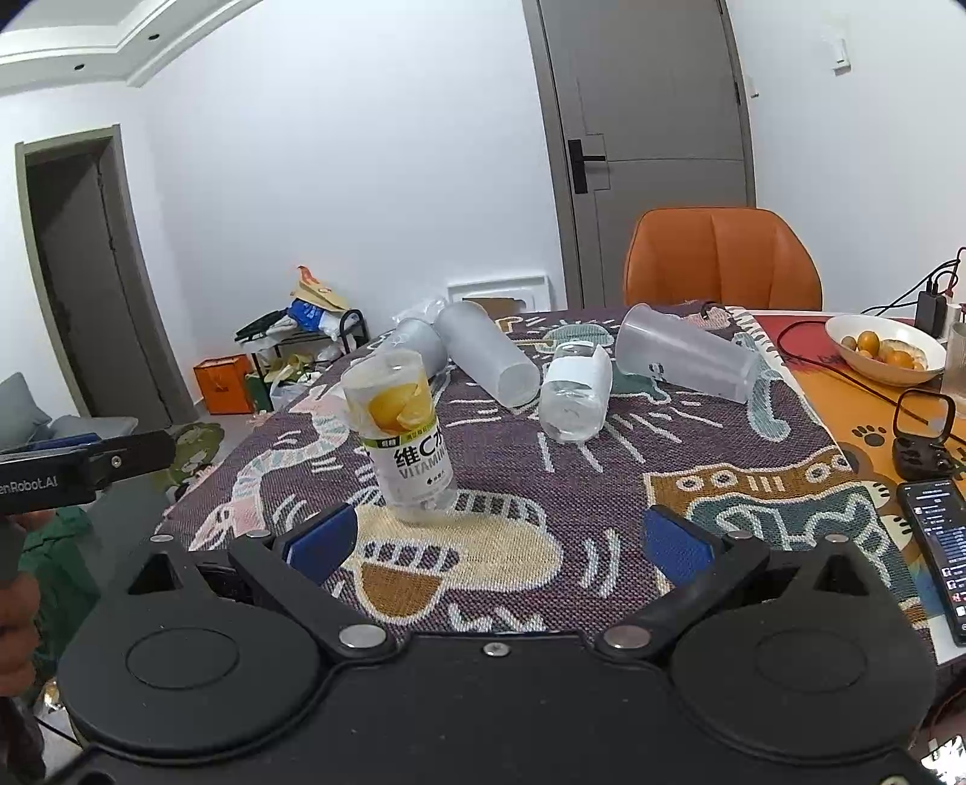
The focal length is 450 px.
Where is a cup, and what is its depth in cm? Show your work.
Location: (477, 347)
Endpoints: (467, 373), (506, 337)
Size in pixels = sqrt((506 - 467)^2 + (373 - 337)^2) = 53 px
Physical size ≈ 6.1 cm
Depth = focal length * physical size / size in pixels = 450 * 6.1 / 53 = 51.8 cm
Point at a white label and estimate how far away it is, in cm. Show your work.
Location: (414, 467)
Endpoints: (376, 475), (447, 454)
Size in pixels = sqrt((447 - 376)^2 + (475 - 454)^2) = 74 px
Physical size ≈ 5.5 cm
Depth = focal length * physical size / size in pixels = 450 * 5.5 / 74 = 33.4 cm
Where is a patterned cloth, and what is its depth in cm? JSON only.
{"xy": [538, 543], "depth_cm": 30.1}
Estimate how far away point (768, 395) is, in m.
0.399
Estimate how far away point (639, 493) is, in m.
0.325
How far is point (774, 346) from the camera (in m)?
0.491
